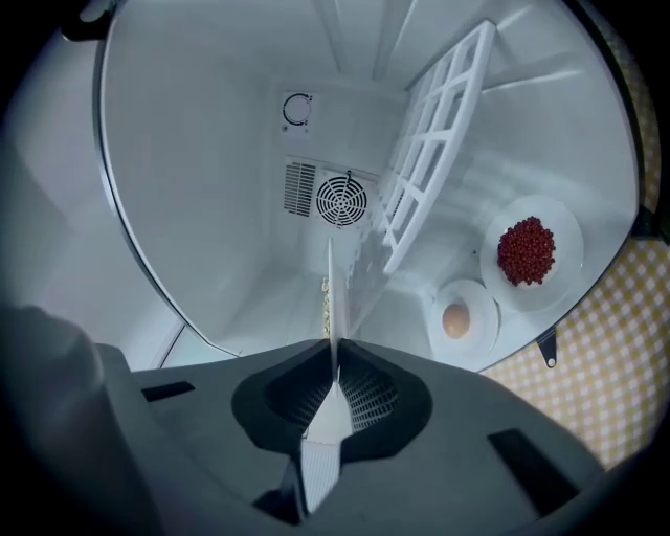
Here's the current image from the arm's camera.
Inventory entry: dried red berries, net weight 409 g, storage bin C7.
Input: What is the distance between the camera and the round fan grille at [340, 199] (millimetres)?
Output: ~239 mm
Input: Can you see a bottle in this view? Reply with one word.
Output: No
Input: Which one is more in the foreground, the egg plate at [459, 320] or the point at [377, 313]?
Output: the egg plate at [459, 320]
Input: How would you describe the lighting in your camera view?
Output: The light is cool and bluish, with dark edges around the wide-angle view.
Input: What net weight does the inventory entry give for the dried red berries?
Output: 409 g
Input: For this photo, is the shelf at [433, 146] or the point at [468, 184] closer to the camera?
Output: the shelf at [433, 146]
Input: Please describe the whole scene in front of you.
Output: You are looking into a pale, fridge-like compartment with a vent and a round fan grille on its back wall and a white slatted rack leaning inside. To the right are two white dishes, one with small red berries and one with an egg-like object. A yellow and white checked cloth shows at the right edge, and your grey gripper fills the bottom of the view.
